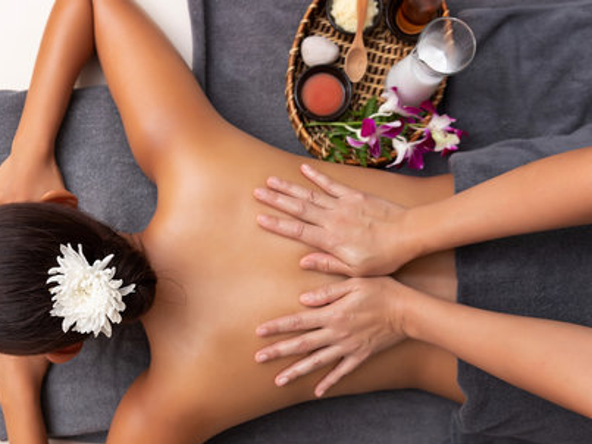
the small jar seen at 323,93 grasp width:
66mm.
